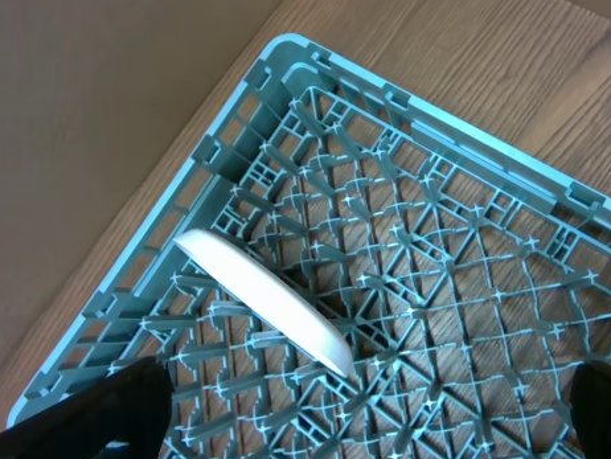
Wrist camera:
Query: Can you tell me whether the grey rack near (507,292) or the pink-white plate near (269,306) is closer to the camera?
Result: The pink-white plate, it seems.
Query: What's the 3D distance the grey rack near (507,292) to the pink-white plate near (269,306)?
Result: 23.9 centimetres or so.
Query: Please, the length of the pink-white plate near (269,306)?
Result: I'd put the pink-white plate near (269,306) at 17.4 centimetres.
